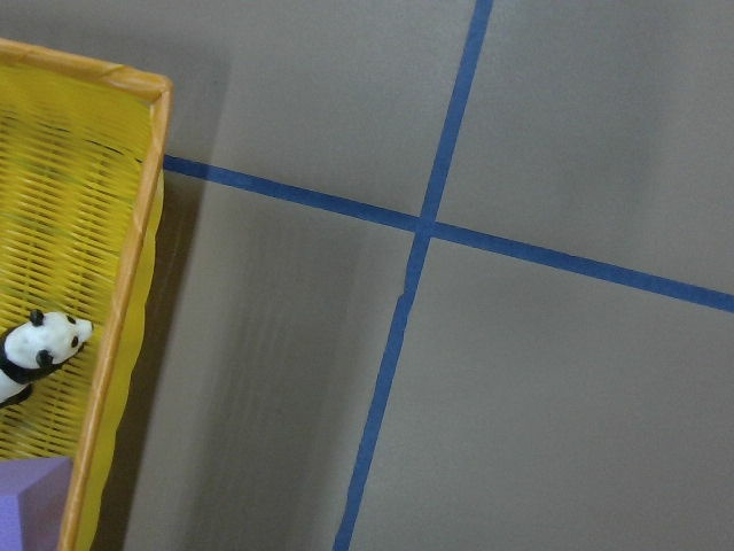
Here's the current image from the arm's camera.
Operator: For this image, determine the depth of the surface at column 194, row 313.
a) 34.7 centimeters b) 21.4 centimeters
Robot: a)
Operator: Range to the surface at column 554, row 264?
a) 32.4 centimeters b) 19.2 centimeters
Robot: a)
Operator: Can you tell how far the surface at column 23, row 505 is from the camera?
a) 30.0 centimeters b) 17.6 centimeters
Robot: a)
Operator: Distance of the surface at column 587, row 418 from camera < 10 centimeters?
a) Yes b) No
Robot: b)
